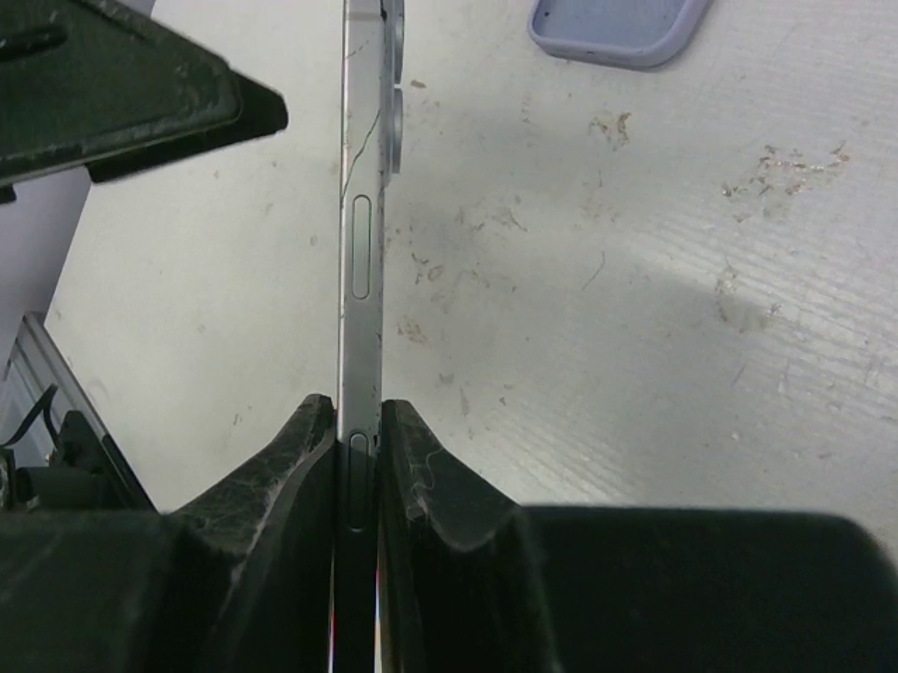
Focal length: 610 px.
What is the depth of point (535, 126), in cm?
28.7
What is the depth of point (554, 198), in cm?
27.5
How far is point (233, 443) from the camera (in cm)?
41.0
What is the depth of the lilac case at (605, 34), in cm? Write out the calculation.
Actual size: about 7.3 cm
Edge pixels: (531, 34), (691, 34)
Size in pixels = 691 - 531 = 160 px
Depth = focal length * actual size / size in pixels = 610 * 7.3 / 160 = 27.8 cm
